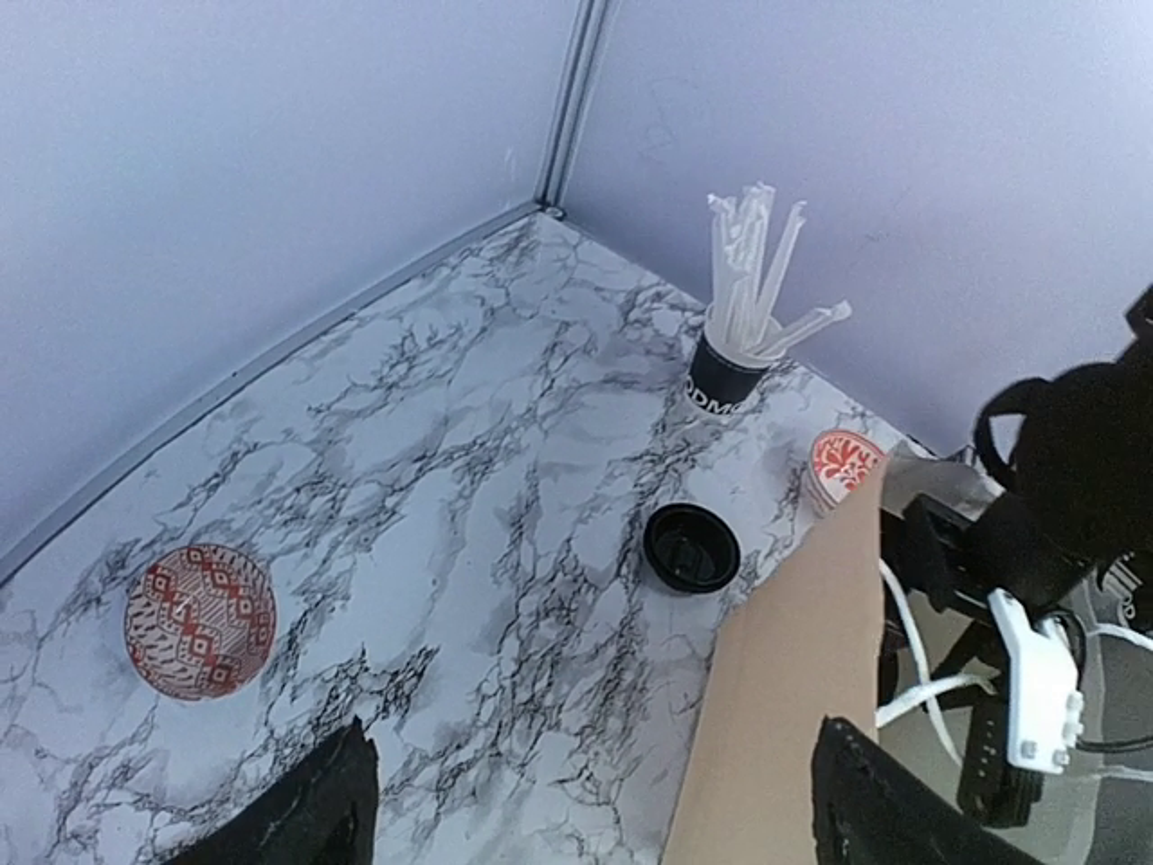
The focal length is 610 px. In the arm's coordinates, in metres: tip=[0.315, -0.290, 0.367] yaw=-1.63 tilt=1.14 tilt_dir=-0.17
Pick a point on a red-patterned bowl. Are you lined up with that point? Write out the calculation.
Red-patterned bowl: at (202, 608)
Going straight down, the gripper lands at: (481, 841)
Error right in the picture ≈ -0.229 m
Error up in the picture ≈ 0.139 m
Picture right, in the arm's axes = (cos(yaw), sin(yaw)) = (cos(-1.63), sin(-1.63)) = (-0.059, -0.998)
Picture up, in the arm's axes = (-sin(yaw), cos(yaw)) = (0.998, -0.059)
Move = error right · picture right + error up · picture up = -0.229 · (-0.059, -0.998) + 0.139 · (0.998, -0.059) = (0.152, 0.220) m
New position = tip + move = (0.315, -0.290) + (0.152, 0.220) = (0.467, -0.070) m
Length of the move = √(0.152² + 0.220²) = 0.267 m
Lined up (within 0.02 m)? 0.267 ≥ 0.02, so no
